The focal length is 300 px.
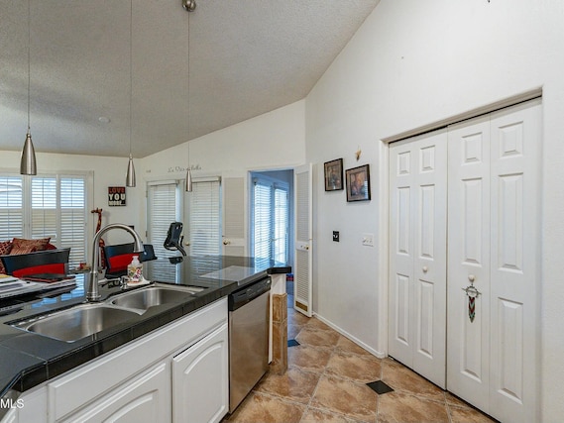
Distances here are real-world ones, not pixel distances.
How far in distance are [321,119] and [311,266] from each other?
1.88 metres

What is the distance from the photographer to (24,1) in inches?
81.1

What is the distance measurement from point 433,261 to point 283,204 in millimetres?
4260

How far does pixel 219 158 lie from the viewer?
486 cm

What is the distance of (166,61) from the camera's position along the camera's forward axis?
296cm

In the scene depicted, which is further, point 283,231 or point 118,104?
point 283,231

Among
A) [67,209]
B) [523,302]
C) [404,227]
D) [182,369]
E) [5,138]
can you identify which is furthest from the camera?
[67,209]

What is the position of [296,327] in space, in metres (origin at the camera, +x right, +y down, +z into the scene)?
(0.17, 1.36, 3.46)

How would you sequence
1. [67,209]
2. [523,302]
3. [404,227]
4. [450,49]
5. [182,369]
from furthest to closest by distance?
[67,209] > [404,227] > [450,49] > [523,302] > [182,369]

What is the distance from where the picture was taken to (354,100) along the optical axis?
309 centimetres

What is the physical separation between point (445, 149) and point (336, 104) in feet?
4.96

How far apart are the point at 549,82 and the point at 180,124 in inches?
165

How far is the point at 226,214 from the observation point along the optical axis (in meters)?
4.66

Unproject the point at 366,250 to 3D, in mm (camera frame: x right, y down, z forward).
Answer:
(809, 375, 2898)

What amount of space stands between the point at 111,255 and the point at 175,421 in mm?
1571

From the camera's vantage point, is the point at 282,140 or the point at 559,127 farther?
the point at 282,140

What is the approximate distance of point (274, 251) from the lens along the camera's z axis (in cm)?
570

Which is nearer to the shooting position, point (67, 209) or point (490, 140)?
point (490, 140)

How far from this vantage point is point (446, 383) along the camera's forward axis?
223cm

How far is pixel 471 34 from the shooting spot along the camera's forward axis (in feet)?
6.52

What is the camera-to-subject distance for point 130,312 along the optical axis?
1.37 meters

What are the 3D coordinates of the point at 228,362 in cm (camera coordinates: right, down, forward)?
(-33, 92, 179)

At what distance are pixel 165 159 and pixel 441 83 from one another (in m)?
4.77
